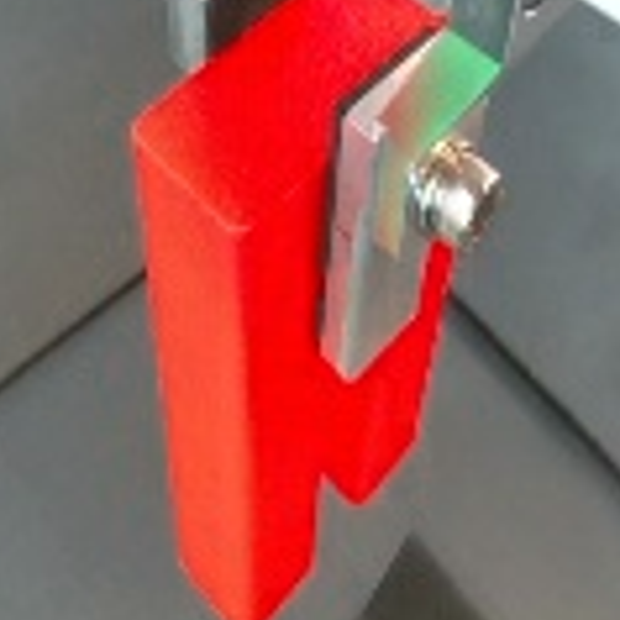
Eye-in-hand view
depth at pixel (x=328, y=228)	13.5 centimeters
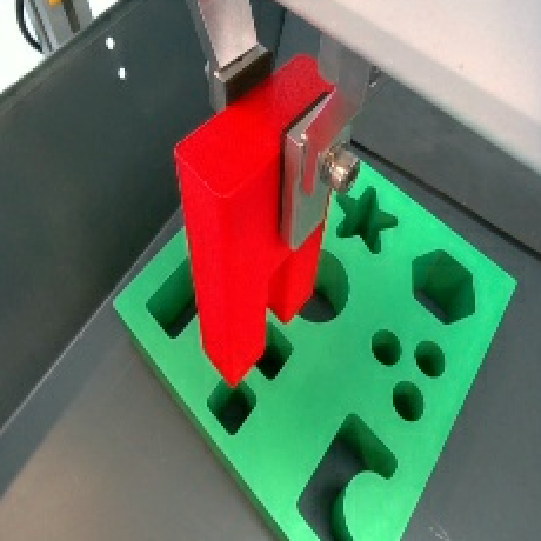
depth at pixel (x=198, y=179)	11.6 centimeters
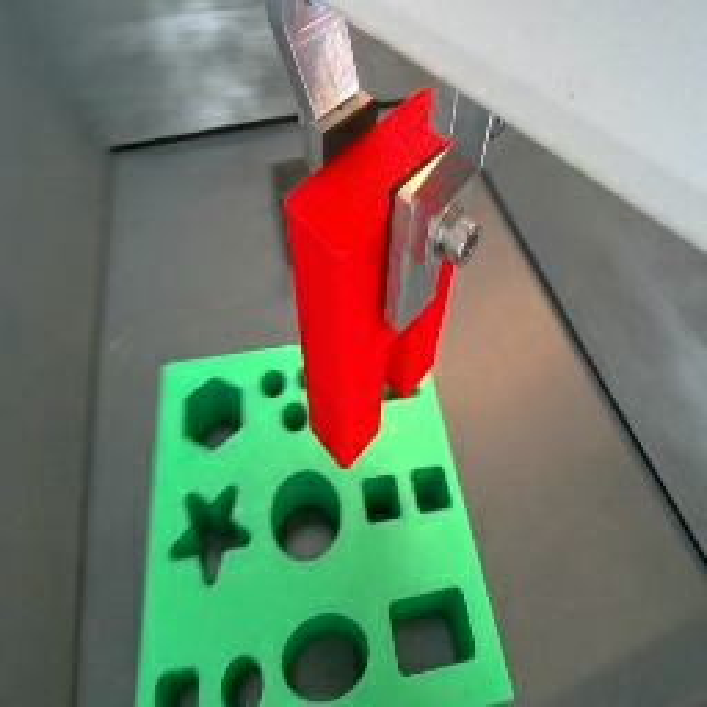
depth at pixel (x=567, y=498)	38.1 centimeters
